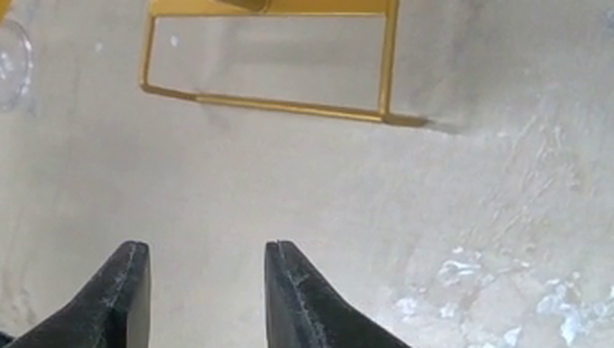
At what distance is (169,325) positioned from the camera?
494 millimetres

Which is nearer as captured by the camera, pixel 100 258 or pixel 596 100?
pixel 596 100

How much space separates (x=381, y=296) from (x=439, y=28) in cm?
13.7

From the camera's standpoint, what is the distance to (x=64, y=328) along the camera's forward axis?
3.77 inches

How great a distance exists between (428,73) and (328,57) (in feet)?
0.195

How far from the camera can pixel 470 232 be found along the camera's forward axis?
385 millimetres

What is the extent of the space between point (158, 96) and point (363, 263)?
17.8 cm

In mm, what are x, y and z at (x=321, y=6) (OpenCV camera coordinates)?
(6, -80, 379)

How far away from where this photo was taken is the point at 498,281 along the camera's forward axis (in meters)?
0.377

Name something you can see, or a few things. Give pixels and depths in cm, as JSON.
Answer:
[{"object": "rack", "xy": [283, 2], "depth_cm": 39.2}]

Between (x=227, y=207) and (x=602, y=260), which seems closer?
(x=602, y=260)

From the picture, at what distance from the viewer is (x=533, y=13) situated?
0.369 metres

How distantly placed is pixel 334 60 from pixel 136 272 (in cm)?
31.7

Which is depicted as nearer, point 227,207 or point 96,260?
point 227,207

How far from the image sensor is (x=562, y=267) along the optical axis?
36.1cm

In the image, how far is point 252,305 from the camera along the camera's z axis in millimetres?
458

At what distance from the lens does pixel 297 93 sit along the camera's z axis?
441mm

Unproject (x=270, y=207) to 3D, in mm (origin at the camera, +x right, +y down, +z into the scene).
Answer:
(-22, 19, 450)
